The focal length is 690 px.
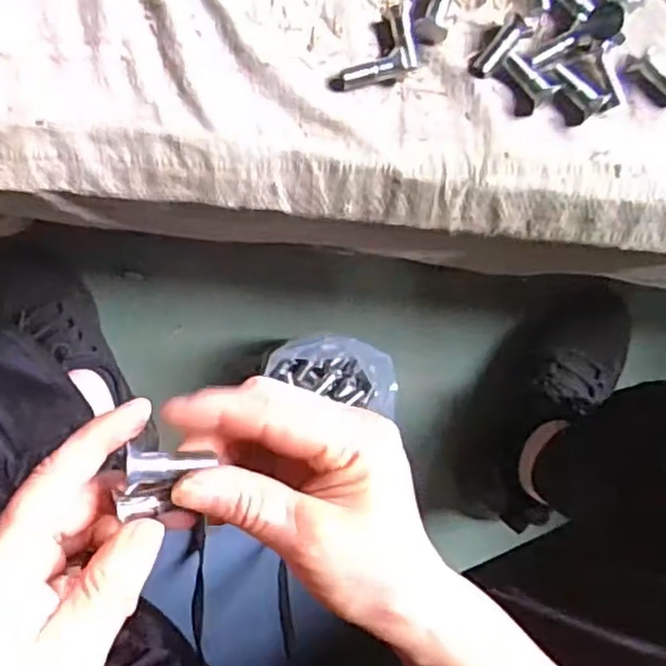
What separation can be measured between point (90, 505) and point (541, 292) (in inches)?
19.80

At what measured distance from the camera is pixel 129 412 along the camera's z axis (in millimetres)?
249

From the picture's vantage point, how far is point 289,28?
1.314ft

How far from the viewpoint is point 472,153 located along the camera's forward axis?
1.332 feet

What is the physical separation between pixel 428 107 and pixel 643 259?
0.267 metres

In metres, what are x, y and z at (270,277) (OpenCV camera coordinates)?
(-0.066, -0.056, 0.709)

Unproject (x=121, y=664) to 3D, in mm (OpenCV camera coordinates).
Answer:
(-116, 181, 368)

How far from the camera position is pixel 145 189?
0.406 meters

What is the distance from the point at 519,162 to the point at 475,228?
48 millimetres

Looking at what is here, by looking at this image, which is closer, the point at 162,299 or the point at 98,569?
the point at 98,569

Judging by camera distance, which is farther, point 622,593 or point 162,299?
point 162,299

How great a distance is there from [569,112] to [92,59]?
0.276m

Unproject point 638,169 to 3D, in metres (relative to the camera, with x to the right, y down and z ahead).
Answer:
(0.174, -0.094, 0.413)

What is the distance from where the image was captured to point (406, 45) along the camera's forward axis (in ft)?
1.318

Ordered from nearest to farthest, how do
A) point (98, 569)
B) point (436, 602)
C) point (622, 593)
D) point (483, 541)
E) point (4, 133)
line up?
1. point (98, 569)
2. point (436, 602)
3. point (4, 133)
4. point (622, 593)
5. point (483, 541)

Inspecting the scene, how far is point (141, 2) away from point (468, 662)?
38.2 centimetres

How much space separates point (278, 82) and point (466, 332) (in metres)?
0.376

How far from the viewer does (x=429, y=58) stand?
408 mm

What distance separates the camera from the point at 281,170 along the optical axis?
1.309 feet

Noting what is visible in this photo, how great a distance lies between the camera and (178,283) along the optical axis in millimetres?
695

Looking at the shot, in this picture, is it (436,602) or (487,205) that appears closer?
(436,602)

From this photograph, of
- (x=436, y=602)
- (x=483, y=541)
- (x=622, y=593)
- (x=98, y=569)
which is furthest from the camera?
(x=483, y=541)

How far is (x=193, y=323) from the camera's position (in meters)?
0.696
